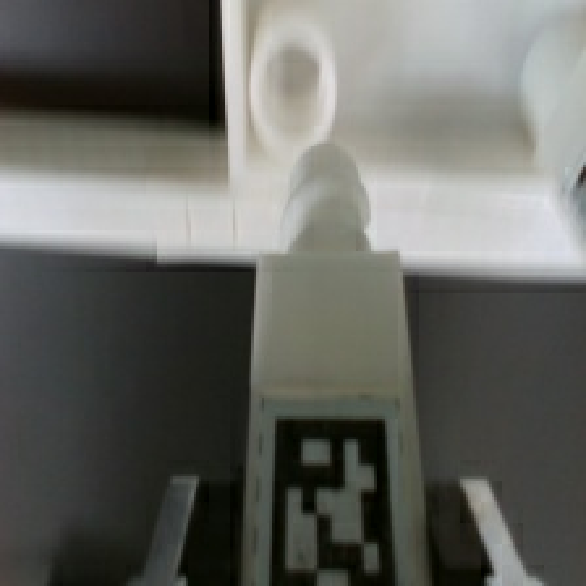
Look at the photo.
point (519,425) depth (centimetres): 26.7
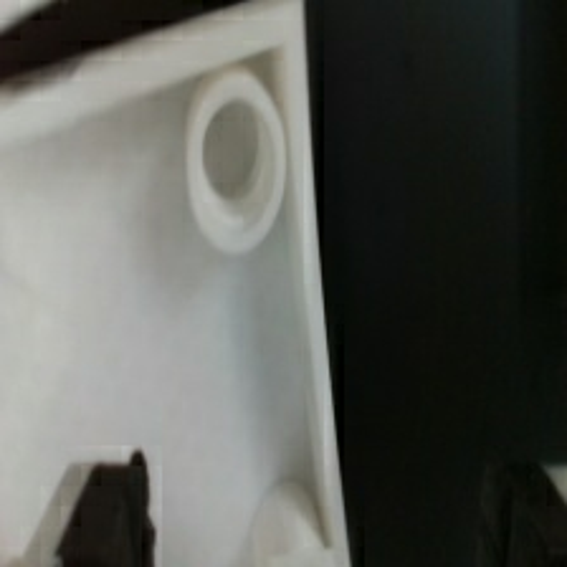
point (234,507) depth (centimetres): 19.5
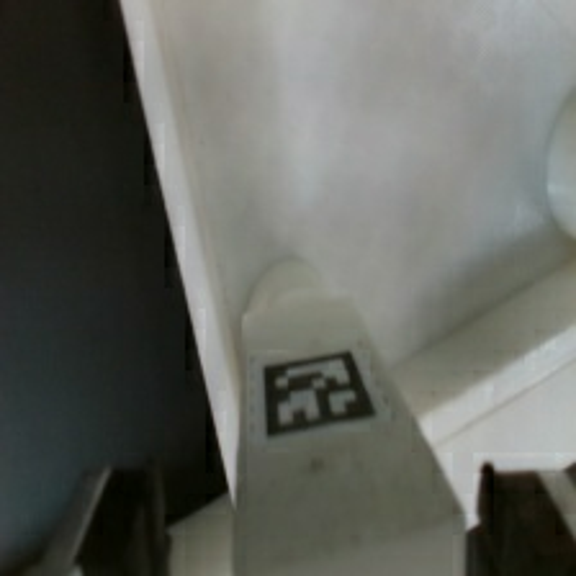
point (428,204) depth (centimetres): 14.6
